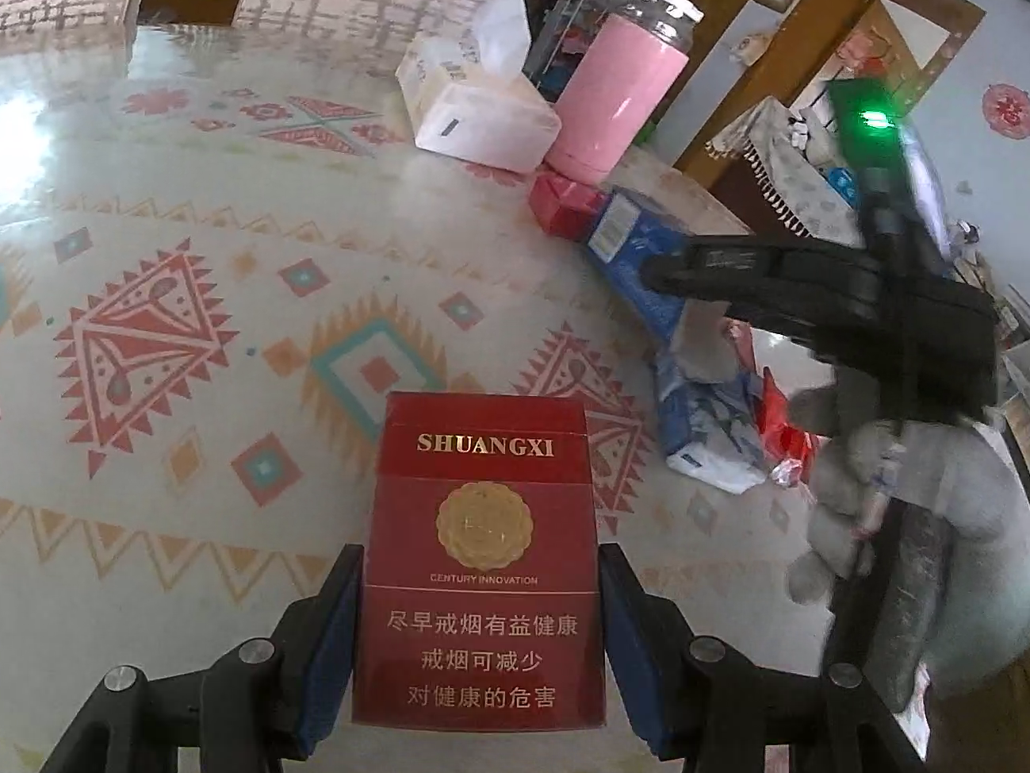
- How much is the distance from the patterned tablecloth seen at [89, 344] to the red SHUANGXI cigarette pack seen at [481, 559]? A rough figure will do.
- around 16 cm
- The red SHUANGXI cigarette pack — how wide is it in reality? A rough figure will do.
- around 5 cm
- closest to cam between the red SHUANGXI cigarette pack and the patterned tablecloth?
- the red SHUANGXI cigarette pack
